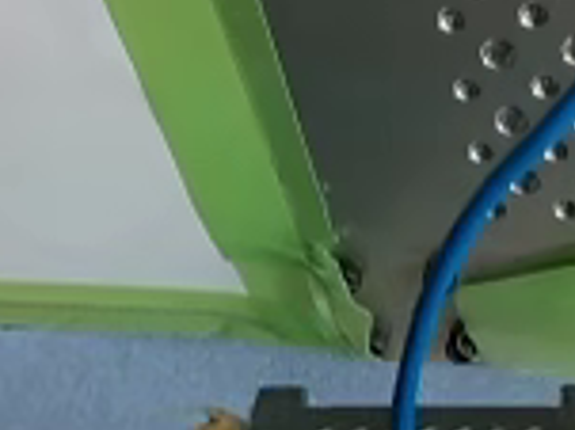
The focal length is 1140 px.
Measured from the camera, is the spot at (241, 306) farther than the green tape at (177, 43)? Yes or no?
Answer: Yes.
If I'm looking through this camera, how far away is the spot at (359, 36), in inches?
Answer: 11.5 inches.
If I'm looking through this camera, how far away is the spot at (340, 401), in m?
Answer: 0.436 meters.
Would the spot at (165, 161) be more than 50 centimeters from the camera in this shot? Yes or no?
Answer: No.
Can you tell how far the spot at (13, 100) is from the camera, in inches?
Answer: 14.0 inches.
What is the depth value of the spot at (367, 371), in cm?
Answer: 41.7 centimeters.
